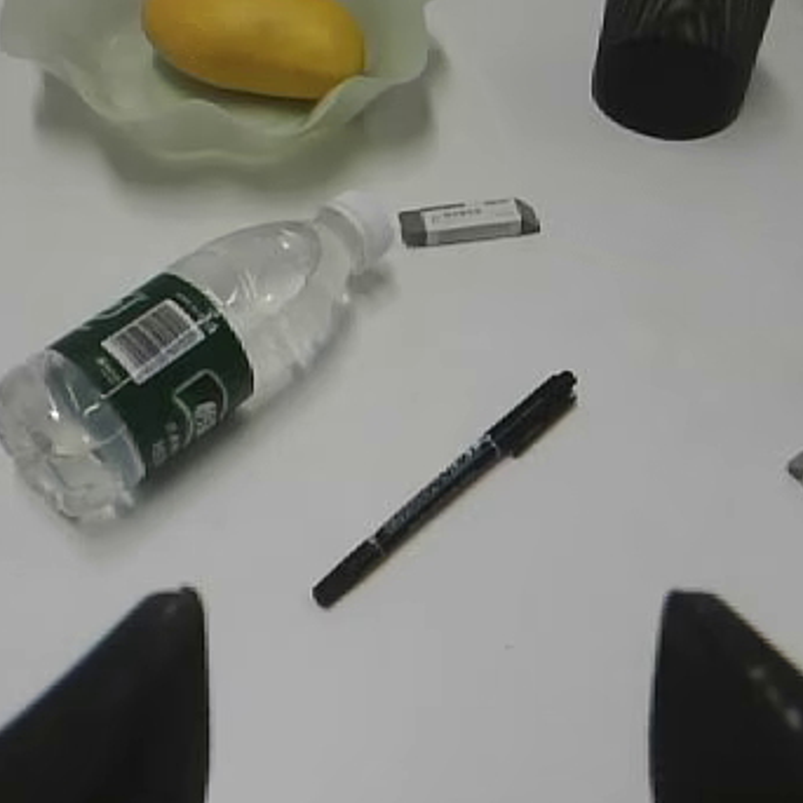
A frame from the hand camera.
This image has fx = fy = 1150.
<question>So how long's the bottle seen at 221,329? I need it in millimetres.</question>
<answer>Somewhere around 176 mm.</answer>
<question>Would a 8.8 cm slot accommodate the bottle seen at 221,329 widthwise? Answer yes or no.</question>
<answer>Yes</answer>
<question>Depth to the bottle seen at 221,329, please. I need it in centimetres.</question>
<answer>It's roughly 41 cm from the lens.</answer>
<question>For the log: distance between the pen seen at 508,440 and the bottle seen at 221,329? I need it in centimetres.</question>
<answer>About 12 cm.</answer>
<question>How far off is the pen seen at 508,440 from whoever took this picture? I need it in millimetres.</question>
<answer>About 438 mm.</answer>
